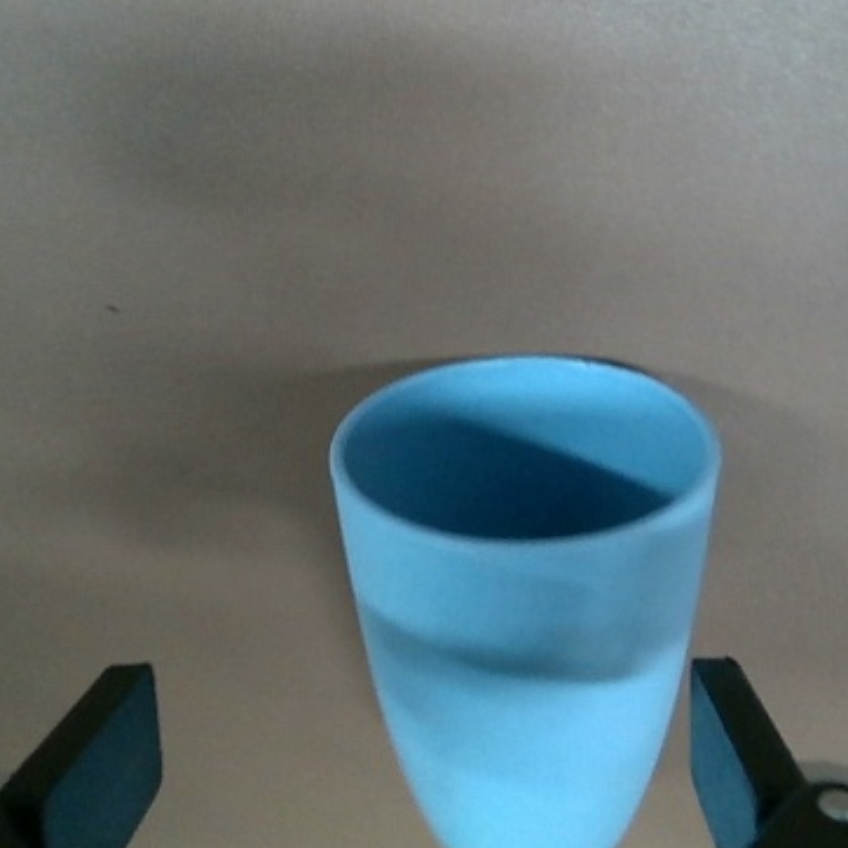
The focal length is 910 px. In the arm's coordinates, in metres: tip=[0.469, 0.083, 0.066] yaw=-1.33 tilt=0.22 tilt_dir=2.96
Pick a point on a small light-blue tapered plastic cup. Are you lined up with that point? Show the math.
Small light-blue tapered plastic cup: at (523, 500)
Going straight down, the gripper lands at: (437, 627)
Error right in the image ≈ 0.015 m
Error up in the image ≈ 0.002 m
Image right, in the arm's axes = (cos(yaw), sin(yaw)) = (cos(-1.33), sin(-1.33)) = (0.238, -0.971)
Image up, in the arm's axes = (-sin(yaw), cos(yaw)) = (0.971, 0.238)
Move = error right × image right + error up × image up = 0.015 × (0.238, -0.971) + 0.002 × (0.971, 0.238) = (0.006, -0.014) m
Goal = tip + move = (0.469, 0.083) + (0.006, -0.014) = (0.475, 0.069) m
Length of the move = √(0.006² + (-0.014)²) = 0.015 m
Lined up (within 0.02 m)? 0.015 < 0.02, so yes
